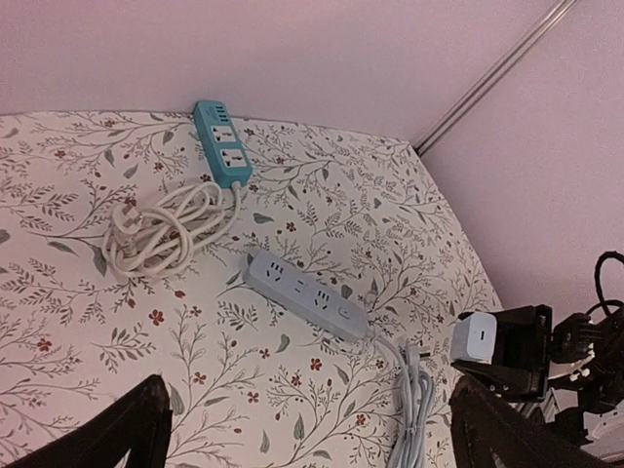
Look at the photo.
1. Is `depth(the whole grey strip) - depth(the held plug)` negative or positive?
positive
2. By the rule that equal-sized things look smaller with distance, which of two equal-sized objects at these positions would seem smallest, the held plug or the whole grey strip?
the whole grey strip
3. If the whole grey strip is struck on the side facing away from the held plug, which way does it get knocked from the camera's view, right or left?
right
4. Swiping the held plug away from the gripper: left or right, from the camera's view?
right
